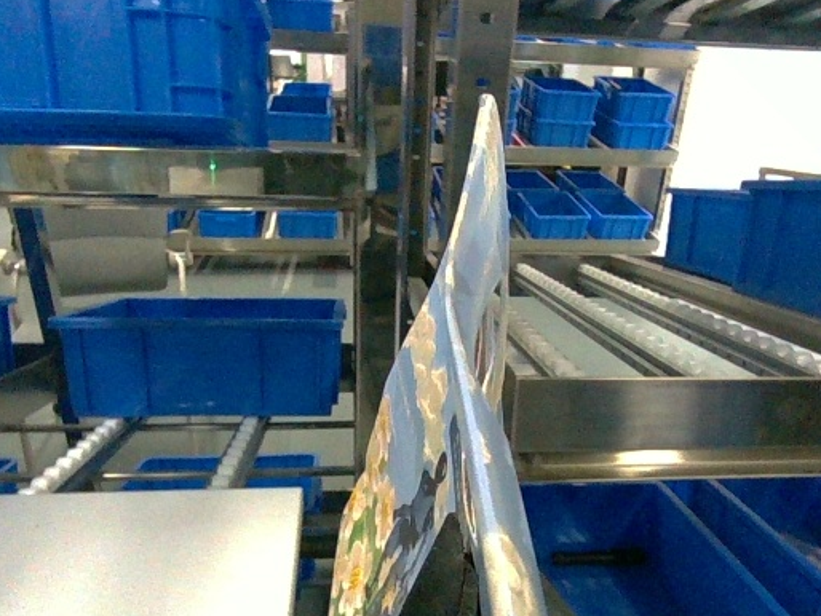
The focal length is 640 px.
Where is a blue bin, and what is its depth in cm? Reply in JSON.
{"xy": [141, 356], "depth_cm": 104.5}
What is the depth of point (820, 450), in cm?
60.4
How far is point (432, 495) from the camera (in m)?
0.122
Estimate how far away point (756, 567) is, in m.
1.086
